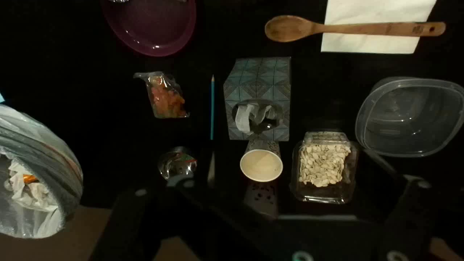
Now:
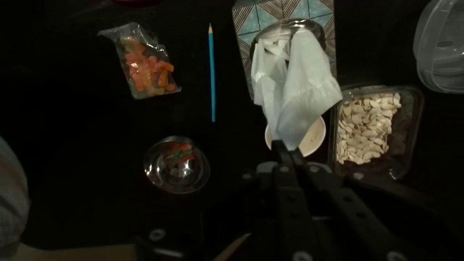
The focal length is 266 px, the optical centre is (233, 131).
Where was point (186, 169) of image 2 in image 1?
[188, 169]
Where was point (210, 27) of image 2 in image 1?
[213, 77]
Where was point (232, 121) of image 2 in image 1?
[225, 141]
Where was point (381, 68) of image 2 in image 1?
[341, 121]
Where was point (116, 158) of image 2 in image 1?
[139, 153]
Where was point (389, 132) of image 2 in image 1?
[342, 167]
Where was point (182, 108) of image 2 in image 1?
[189, 127]
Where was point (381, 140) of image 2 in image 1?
[336, 172]
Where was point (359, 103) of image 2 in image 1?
[318, 145]
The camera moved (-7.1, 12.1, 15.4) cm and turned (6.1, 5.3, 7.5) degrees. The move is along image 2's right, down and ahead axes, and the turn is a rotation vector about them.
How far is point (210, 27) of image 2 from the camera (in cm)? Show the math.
Match in image 1: (213, 77)
Lens distortion: small
Corrected for the turn = (213, 77) rotated by (-6.1, -5.3, -7.5) degrees = (184, 110)
Disparity in y = 110 - 27 = 83 px
Pixels from centre = 110 - 131 = -21 px
Depth = (focal length · move down - pixels from centre · move ahead) / disparity = (266 · 12.1 - (-21) · 15.4) / 83 = (3218.6 - (-323.4)) / 83 = 3542 / 83 = 42.7 cm
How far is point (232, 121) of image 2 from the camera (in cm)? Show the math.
Match in image 1: (225, 141)
Lens distortion: small
Corrected for the turn = (225, 141) rotated by (-6.1, -5.3, -7.5) degrees = (203, 172)
Disparity in y = 172 - 121 = 51 px
Pixels from centre = 172 - 131 = 41 px
Depth = (focal length · move down - pixels from centre · move ahead) / disparity = (266 · 12.1 - 41 · 15.4) / 51 = (3218.6 - 631.4) / 51 = 2587.2 / 51 = 50.7 cm
